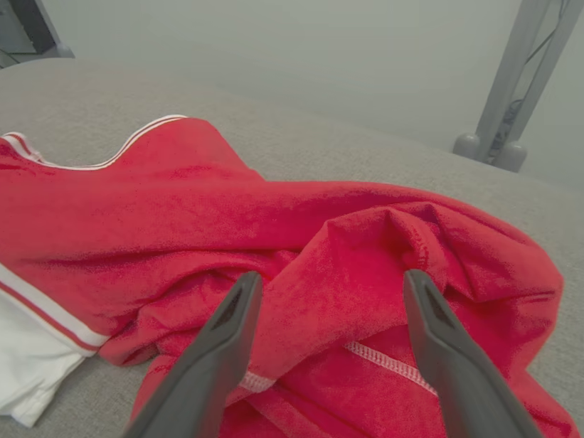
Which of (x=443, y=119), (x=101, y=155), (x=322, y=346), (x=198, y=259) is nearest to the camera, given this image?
(x=322, y=346)

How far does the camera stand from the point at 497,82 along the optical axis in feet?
1.672

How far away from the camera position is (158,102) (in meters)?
0.422

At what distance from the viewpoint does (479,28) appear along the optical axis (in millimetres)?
481

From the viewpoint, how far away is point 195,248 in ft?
0.587

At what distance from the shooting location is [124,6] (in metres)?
0.764

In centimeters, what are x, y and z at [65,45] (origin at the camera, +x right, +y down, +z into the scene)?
(-54.5, -41.7, 92.1)

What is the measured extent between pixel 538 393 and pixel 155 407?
179 millimetres

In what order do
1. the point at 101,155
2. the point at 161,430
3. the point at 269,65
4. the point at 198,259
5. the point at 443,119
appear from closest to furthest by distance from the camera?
the point at 161,430
the point at 198,259
the point at 101,155
the point at 443,119
the point at 269,65

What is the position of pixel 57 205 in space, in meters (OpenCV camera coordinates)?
(-0.121, -0.007, 0.193)

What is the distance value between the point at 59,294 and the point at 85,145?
225 mm

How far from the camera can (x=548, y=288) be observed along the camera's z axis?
144mm

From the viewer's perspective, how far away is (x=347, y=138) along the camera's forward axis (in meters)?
0.350

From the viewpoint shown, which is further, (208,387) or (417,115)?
(417,115)

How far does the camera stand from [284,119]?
1.253 feet

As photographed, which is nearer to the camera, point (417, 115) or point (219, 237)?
point (219, 237)

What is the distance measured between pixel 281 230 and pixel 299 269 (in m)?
0.031

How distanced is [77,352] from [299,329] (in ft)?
0.403

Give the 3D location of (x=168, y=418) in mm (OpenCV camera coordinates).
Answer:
(-22, 36, 62)

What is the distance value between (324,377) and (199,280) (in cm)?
7.8

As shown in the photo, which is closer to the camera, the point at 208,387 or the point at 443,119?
the point at 208,387

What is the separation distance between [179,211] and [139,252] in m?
0.027

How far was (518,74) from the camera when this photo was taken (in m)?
0.492
